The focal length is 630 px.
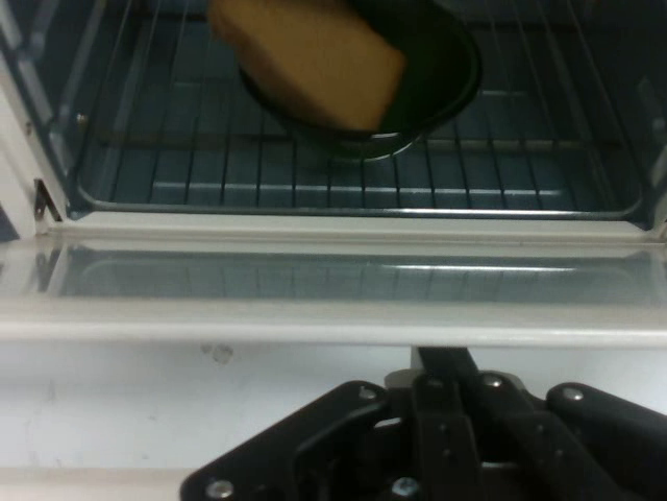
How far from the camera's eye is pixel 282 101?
382 mm

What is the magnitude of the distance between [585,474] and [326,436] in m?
0.05

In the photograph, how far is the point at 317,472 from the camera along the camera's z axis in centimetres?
12.1

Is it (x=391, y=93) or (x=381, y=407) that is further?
(x=391, y=93)

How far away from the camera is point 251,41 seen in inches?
14.62

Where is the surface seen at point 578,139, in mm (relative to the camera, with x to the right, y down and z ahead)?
(178, -81, 463)

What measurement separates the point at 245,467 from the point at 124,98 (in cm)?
42.5

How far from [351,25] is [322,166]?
0.318 ft

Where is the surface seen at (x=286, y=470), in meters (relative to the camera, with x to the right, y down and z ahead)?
(-0.008, 0.038, 0.109)

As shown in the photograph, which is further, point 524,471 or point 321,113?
point 321,113

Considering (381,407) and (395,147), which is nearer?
(381,407)

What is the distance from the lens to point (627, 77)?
0.42 meters

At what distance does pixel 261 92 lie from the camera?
0.39 metres

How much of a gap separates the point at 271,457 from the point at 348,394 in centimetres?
2.7

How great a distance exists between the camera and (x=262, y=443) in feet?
0.38

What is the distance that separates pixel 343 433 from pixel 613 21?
0.42 m

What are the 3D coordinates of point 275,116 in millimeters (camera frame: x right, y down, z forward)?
(-36, -81, 385)

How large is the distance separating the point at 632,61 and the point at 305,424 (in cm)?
39.3

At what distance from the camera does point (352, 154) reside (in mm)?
388

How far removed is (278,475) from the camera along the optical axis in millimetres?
107

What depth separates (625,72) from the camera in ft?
1.40
